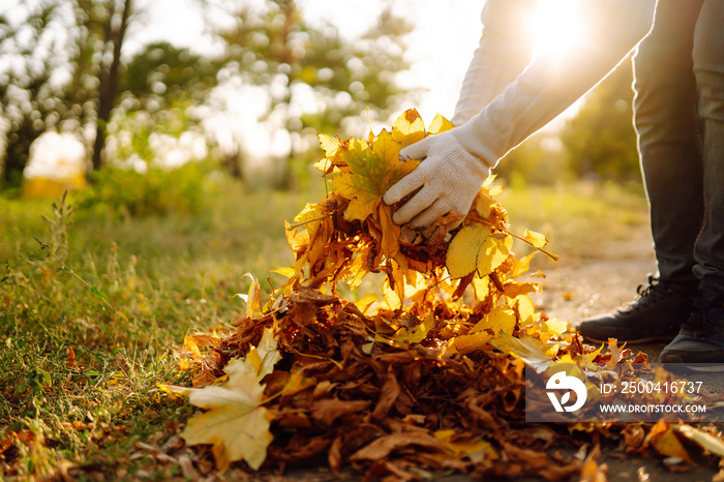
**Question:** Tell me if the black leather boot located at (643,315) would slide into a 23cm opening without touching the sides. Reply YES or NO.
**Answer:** YES

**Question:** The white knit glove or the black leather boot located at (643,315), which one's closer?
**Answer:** the white knit glove

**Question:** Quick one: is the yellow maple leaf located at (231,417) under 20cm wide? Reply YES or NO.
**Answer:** YES

